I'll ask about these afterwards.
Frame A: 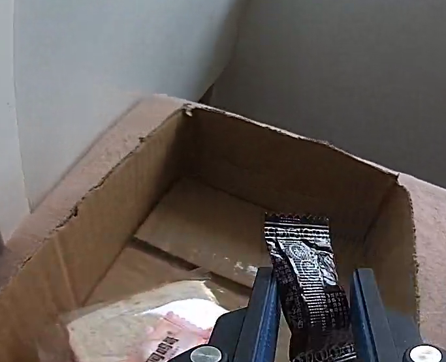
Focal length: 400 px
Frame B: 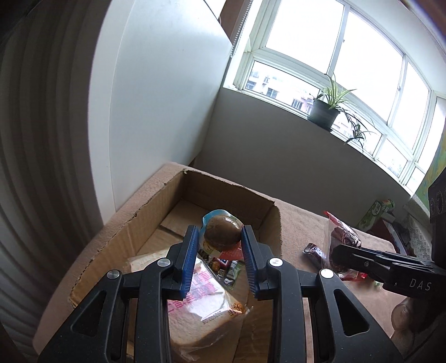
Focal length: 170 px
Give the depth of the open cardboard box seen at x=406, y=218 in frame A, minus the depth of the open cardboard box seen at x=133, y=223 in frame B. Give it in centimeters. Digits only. 5.8
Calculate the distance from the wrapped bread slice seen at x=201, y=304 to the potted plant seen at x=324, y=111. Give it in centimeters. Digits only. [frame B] 81.6
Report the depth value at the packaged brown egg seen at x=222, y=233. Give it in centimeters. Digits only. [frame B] 11.4
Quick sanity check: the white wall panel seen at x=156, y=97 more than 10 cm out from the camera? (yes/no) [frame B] Yes.
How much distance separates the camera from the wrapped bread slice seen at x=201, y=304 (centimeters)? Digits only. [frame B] 12.3
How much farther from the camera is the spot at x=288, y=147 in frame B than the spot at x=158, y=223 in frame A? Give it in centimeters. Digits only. 46.5
